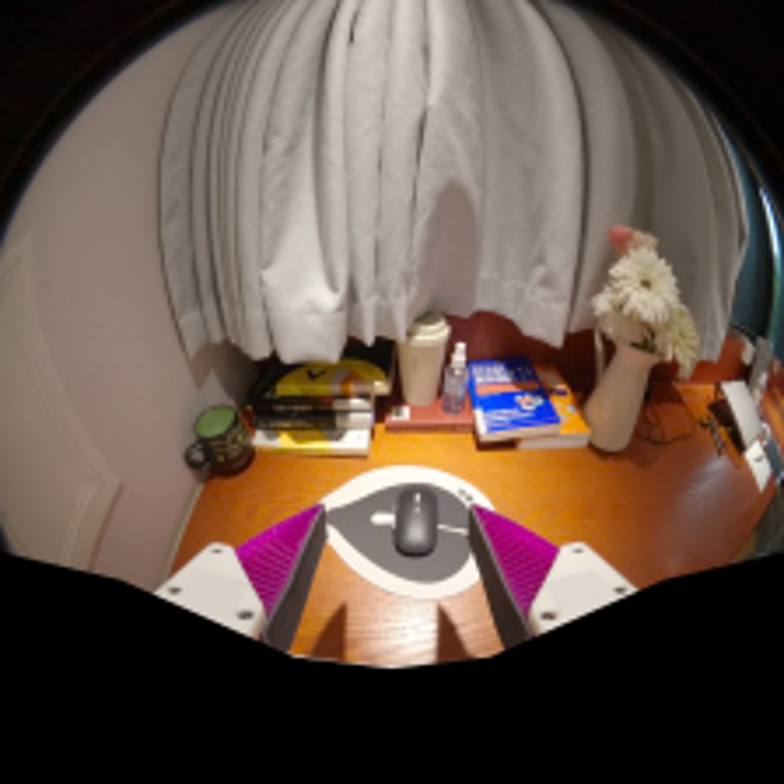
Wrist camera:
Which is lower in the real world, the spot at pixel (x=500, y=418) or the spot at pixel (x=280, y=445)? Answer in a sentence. The one that's lower is the spot at pixel (x=280, y=445).
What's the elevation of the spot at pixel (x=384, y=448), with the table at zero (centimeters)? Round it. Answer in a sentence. Relative to the table, the height of the spot at pixel (x=384, y=448) is 0 cm.
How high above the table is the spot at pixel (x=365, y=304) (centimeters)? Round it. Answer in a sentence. Relative to the table, the height of the spot at pixel (x=365, y=304) is 25 cm.
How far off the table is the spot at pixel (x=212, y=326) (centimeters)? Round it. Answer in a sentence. Measured up from the table, the spot at pixel (x=212, y=326) is at 22 cm.
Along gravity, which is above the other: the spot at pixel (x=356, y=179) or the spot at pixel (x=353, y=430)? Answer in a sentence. The one that's higher is the spot at pixel (x=356, y=179).
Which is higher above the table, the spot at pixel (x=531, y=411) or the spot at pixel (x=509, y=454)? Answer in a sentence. The one that's higher is the spot at pixel (x=531, y=411).
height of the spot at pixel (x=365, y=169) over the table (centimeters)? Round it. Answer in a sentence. Relative to the table, the height of the spot at pixel (x=365, y=169) is 43 cm.
